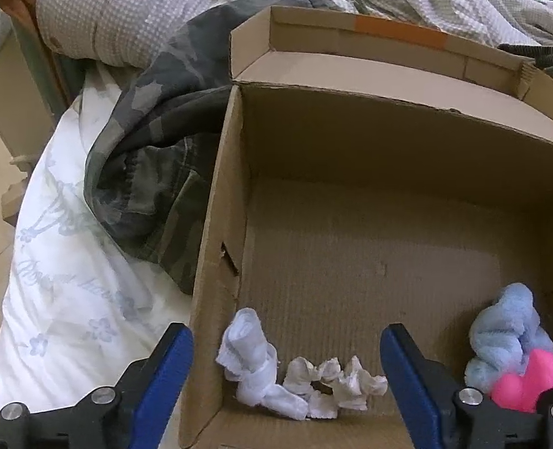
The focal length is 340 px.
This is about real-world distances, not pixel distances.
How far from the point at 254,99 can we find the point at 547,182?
0.23 meters

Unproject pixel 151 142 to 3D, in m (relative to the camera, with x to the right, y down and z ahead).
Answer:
(-0.103, -0.068, 0.262)

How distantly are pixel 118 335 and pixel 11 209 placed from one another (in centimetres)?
81.7

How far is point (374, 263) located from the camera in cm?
24.4

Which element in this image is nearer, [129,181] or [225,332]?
[225,332]

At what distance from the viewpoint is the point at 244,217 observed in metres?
0.25

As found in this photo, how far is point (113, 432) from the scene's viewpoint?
66mm

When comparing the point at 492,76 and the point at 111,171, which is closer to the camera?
the point at 111,171

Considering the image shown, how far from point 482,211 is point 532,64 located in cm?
19.6

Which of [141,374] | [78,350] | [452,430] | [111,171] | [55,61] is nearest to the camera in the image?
[452,430]

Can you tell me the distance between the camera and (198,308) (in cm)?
13.4

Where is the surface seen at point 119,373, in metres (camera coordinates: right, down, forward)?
(-0.110, 0.102, 0.201)

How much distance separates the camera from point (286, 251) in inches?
9.76

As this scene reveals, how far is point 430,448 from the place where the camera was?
0.197ft

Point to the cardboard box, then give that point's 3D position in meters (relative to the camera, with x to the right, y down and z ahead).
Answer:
[212, 214], at (-0.028, -0.004, 0.149)

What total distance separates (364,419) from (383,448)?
64mm

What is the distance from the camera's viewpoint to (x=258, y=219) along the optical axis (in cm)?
25.6

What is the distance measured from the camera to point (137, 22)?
326 millimetres
